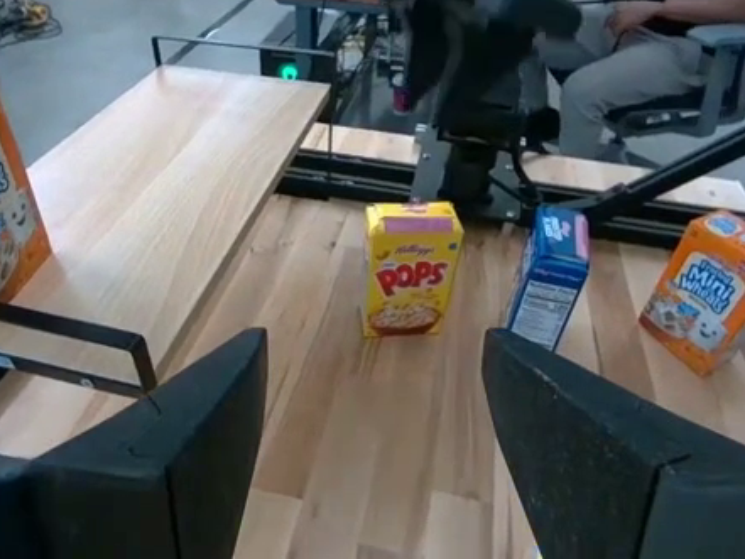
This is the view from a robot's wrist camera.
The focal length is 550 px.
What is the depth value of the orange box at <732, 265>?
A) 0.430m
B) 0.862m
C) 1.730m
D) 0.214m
A

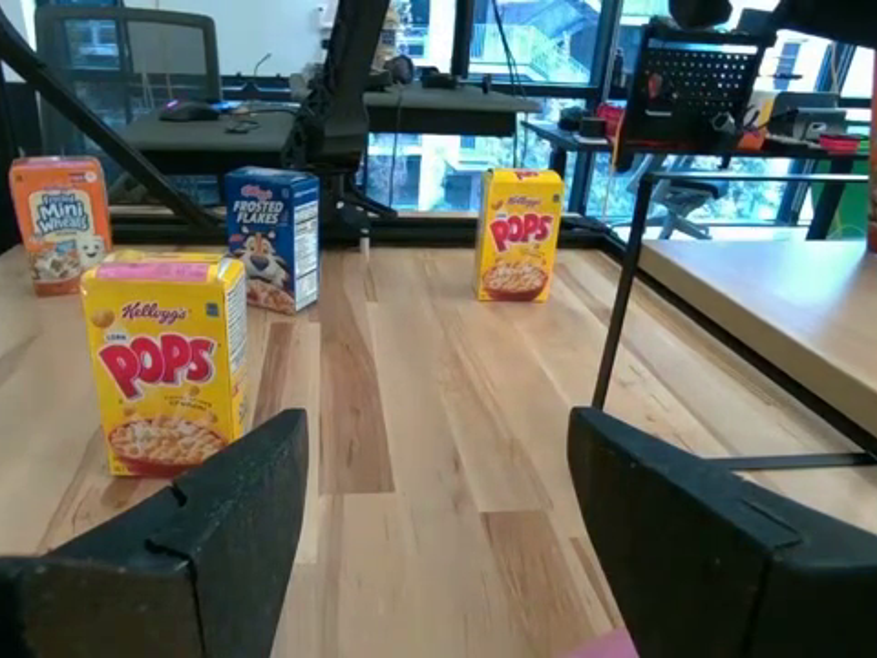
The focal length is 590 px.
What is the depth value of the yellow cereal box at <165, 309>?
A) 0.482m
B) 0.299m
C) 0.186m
B

